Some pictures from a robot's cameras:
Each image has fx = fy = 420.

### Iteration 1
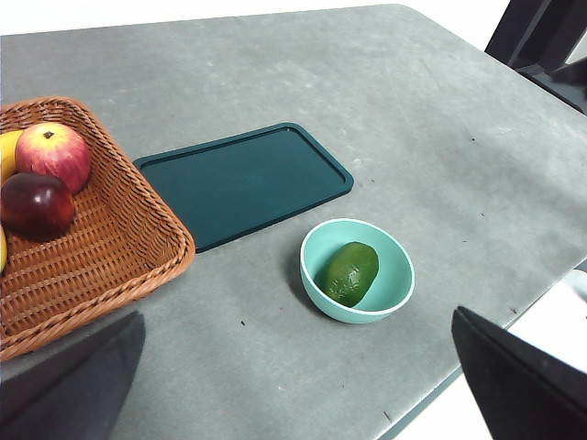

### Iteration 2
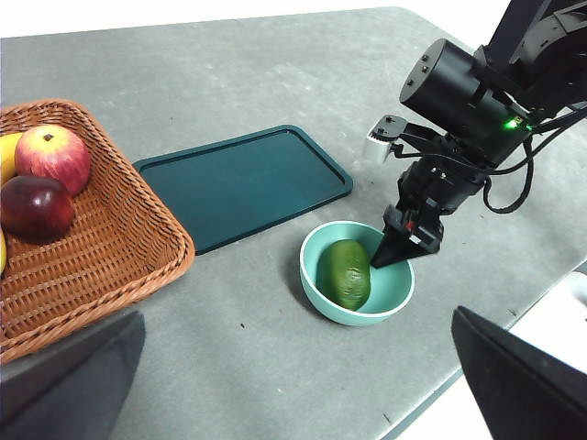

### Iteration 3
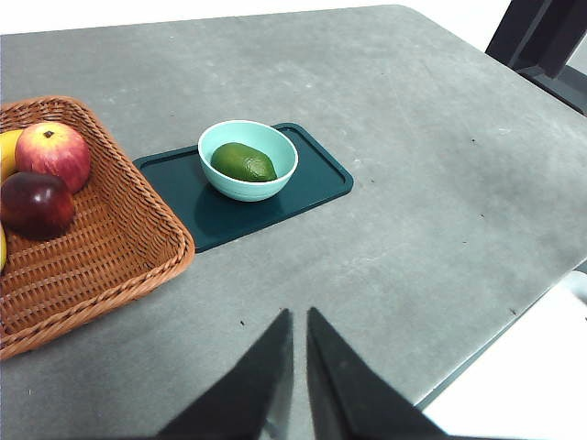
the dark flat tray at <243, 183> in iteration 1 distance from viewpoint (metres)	0.547
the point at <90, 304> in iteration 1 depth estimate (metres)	0.328
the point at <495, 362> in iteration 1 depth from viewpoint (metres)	0.098
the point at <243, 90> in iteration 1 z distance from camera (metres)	0.703
